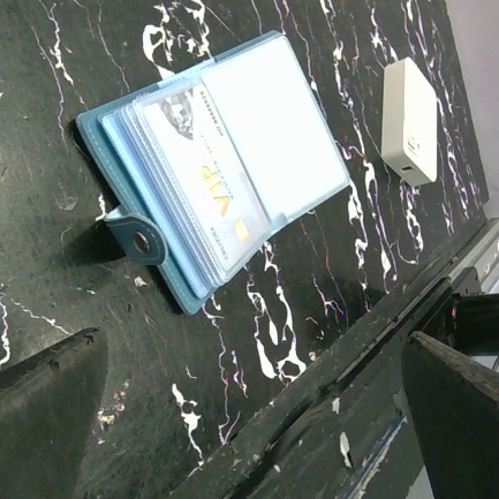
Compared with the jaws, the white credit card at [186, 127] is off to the left.
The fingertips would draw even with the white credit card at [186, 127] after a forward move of 5.2 in.
